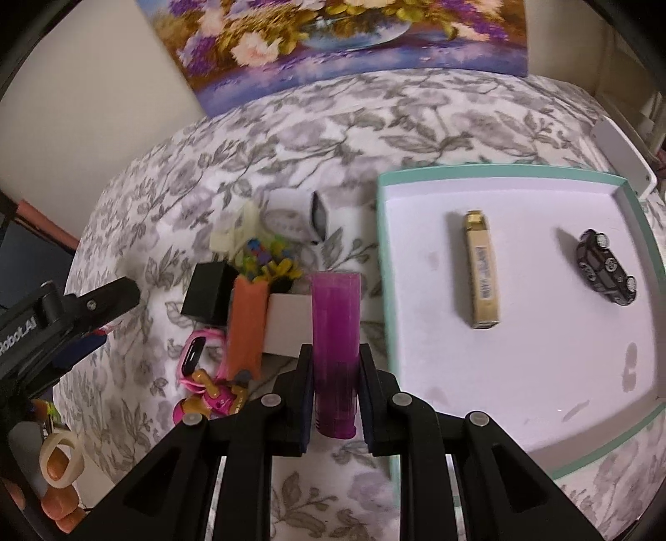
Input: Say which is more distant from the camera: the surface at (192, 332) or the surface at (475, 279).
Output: the surface at (192, 332)
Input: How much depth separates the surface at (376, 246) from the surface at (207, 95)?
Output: 14.0 centimeters
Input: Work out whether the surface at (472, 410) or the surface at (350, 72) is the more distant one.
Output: the surface at (350, 72)
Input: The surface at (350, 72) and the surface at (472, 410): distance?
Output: 44.9 centimeters
